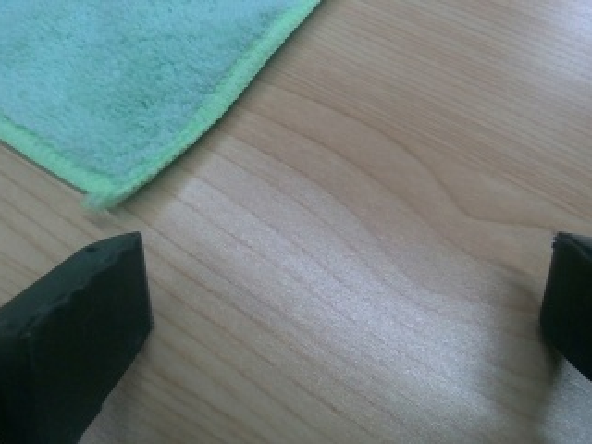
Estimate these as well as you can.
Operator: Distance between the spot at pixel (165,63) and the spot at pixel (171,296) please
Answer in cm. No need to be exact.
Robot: 8
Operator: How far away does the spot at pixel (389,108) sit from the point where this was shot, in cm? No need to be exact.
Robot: 12
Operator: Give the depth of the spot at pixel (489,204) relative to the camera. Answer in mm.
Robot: 109
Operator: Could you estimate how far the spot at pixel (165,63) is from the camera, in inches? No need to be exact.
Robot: 5
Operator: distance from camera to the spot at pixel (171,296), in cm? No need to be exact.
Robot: 10
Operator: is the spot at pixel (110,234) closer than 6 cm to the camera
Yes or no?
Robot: No
